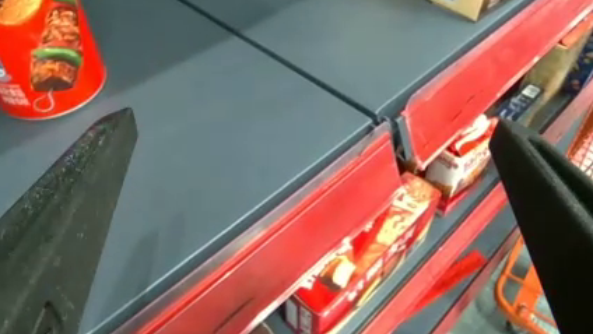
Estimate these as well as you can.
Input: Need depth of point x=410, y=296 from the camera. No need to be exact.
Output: 26 inches
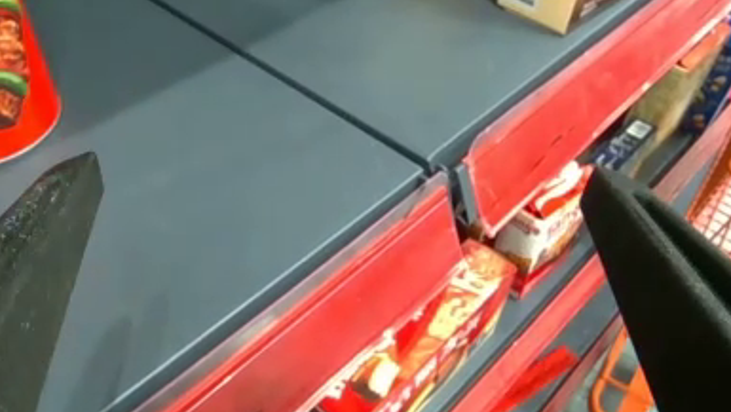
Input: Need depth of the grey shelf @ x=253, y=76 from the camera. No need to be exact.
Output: 12 inches
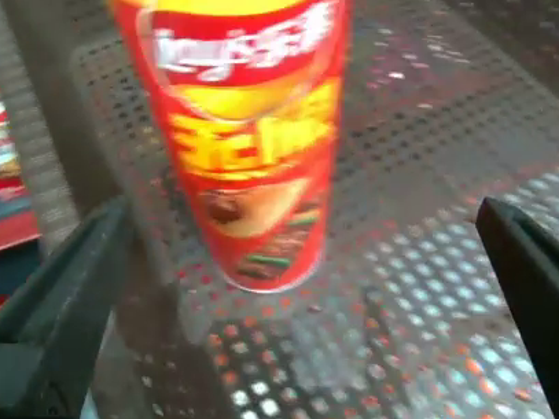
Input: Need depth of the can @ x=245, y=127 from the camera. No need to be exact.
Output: 5 inches
